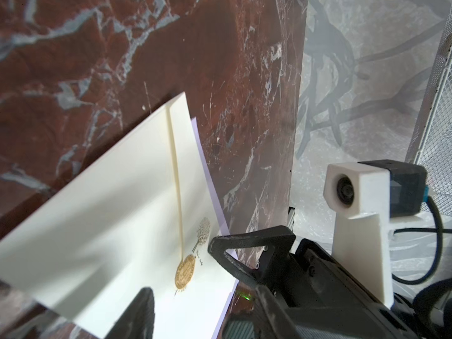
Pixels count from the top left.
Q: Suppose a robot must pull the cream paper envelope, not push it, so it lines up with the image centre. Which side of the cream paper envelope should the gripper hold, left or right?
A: Right.
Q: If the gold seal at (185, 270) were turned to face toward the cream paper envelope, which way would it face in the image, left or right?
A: Left.
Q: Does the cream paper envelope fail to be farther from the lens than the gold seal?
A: Yes.
